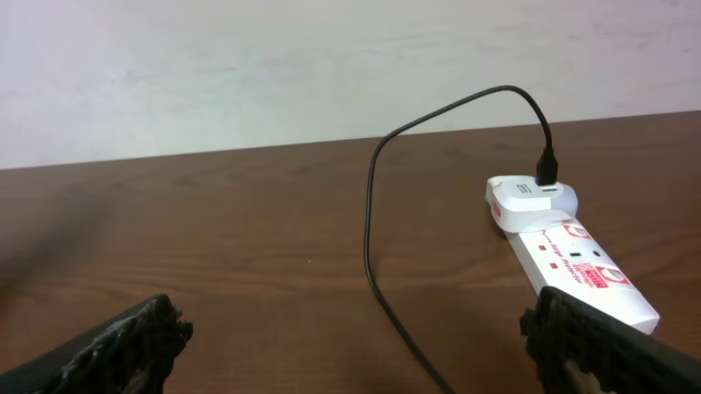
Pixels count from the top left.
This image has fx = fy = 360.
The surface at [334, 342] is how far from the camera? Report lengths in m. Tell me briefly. From the lens, the surface at [334, 342] is about 0.285m away.
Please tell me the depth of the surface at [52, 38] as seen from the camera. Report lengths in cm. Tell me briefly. From the lens, the surface at [52, 38] is about 55.7cm away.
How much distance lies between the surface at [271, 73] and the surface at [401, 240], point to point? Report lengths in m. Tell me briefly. Measured point to point, the surface at [271, 73] and the surface at [401, 240] are 0.360m apart.
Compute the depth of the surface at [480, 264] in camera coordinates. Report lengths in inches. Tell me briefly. The surface at [480, 264] is at a depth of 13.2in.
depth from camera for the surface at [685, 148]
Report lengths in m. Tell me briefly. The depth of the surface at [685, 148] is 0.460m.
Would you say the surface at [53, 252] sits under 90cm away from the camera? Yep
